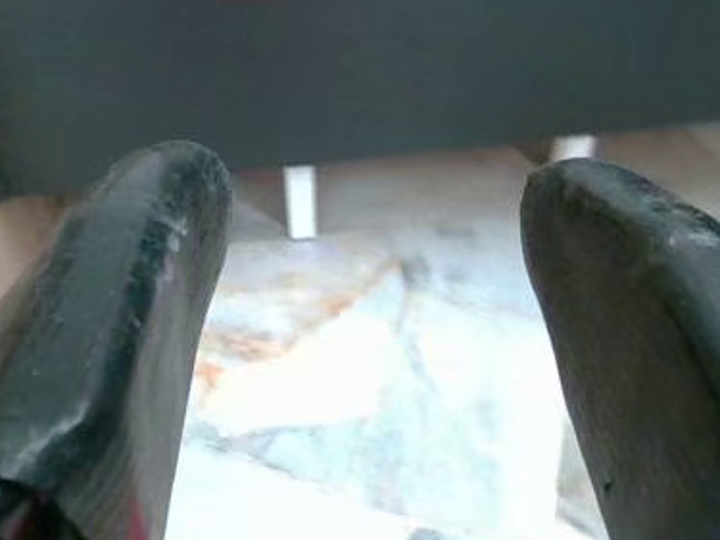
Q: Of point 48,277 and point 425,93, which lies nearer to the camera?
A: point 48,277
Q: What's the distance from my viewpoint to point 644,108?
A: Looks like 0.919 metres.
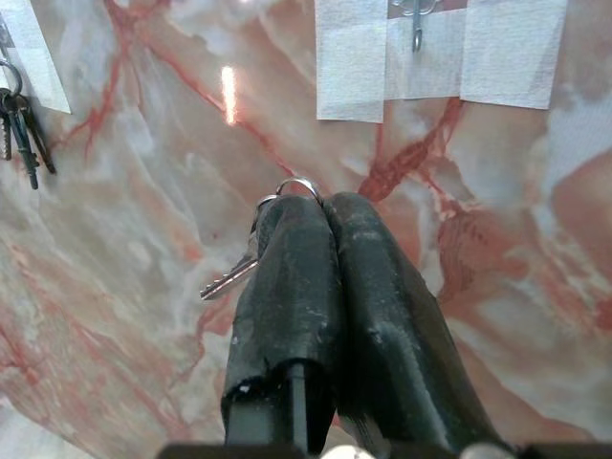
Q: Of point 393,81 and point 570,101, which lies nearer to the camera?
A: point 570,101
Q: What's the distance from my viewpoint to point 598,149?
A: Looks like 0.152 metres.
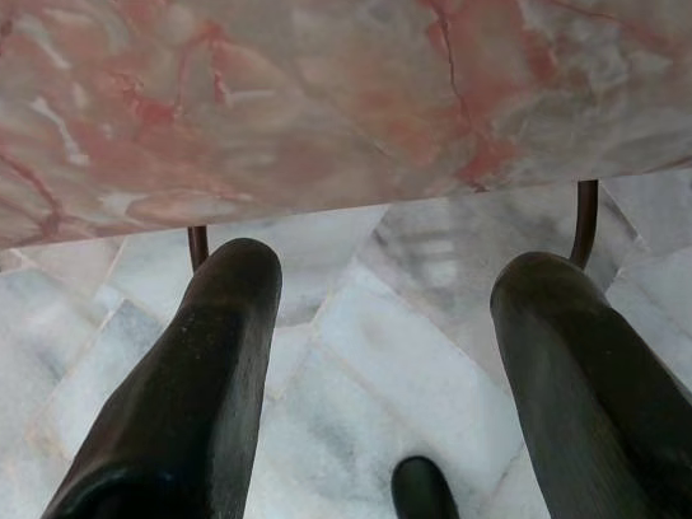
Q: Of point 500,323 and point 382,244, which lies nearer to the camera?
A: point 500,323
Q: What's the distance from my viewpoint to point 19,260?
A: Looks like 0.763 metres.
